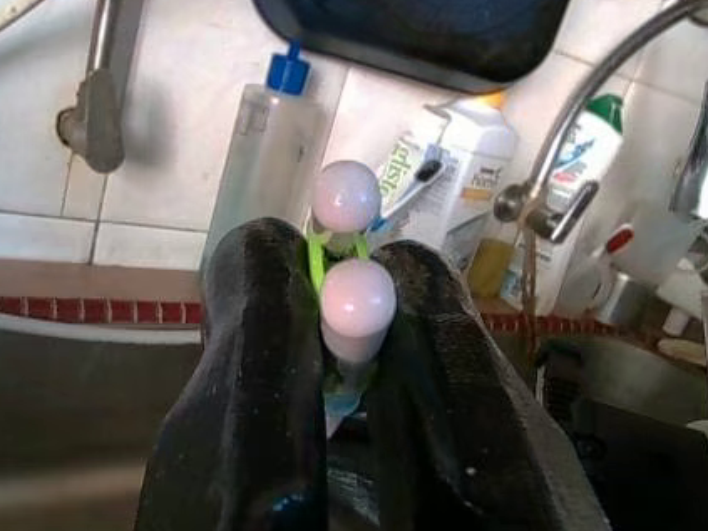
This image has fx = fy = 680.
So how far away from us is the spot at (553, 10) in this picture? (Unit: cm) Approximately 57.9 cm.
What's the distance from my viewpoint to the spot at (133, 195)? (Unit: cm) 52.7 cm from the camera.
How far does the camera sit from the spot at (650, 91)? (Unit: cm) That's 76.8 cm.
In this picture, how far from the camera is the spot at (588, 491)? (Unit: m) About 0.066 m from the camera.
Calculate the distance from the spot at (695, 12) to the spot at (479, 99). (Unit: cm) Roughly 27.8 cm.
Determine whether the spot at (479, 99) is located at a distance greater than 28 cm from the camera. yes
